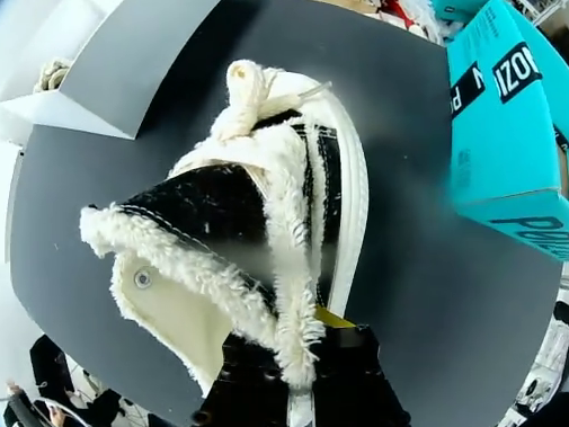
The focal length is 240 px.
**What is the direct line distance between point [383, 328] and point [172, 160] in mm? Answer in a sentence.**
The distance is about 302 millimeters.

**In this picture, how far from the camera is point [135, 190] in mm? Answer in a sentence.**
I'd estimate 244 millimeters.

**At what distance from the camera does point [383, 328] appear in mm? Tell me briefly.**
Roughly 224 millimeters from the viewpoint.

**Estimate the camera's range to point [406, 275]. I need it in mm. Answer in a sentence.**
It's 229 millimeters away.

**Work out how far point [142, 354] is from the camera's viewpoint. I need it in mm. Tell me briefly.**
228 millimeters or so.

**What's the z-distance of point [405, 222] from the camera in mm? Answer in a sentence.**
The depth is 234 millimeters.

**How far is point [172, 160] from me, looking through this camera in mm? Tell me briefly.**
Looks like 246 millimeters.

